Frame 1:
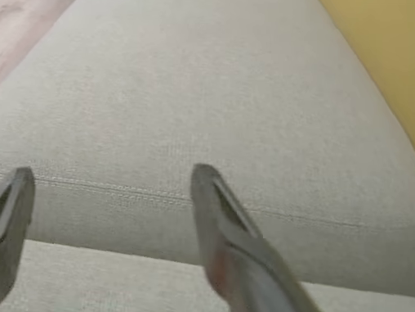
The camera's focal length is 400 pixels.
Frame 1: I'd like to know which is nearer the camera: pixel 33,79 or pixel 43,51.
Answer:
Pixel 33,79, it seems.
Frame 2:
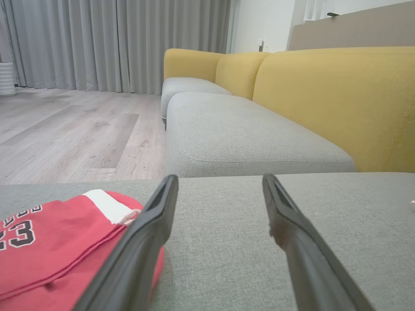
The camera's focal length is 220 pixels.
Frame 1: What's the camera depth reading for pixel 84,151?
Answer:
Pixel 84,151 sits about 16.4 in away.
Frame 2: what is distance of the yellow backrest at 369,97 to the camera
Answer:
It's roughly 25.6 in from the lens.
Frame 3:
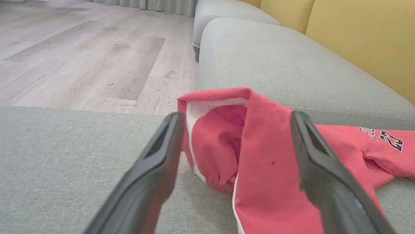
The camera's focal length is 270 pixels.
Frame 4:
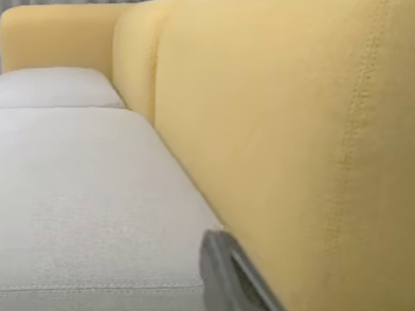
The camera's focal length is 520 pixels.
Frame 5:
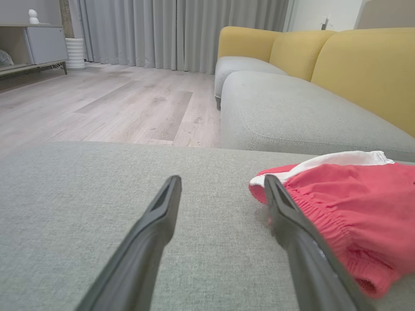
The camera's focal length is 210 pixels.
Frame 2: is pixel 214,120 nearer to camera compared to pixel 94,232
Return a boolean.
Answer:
False
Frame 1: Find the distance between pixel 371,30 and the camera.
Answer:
Pixel 371,30 sits about 30.4 in away.
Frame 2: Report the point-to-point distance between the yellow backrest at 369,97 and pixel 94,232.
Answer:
31.7 in or so.
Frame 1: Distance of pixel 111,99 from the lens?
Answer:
I'd say 18.8 in.
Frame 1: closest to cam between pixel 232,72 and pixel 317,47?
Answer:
It looks like pixel 232,72 is nearer.
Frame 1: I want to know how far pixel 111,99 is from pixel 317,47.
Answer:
They're about 14.4 in apart.
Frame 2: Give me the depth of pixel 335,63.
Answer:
It's about 32.0 in away.
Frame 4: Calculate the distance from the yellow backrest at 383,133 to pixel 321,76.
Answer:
Straight line: 3.4 in.
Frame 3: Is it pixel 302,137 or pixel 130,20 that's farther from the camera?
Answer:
I'd go with pixel 130,20.
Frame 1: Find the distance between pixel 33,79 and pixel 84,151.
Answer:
Approximately 6.6 in.
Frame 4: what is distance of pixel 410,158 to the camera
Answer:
About 21.7 in from the camera.
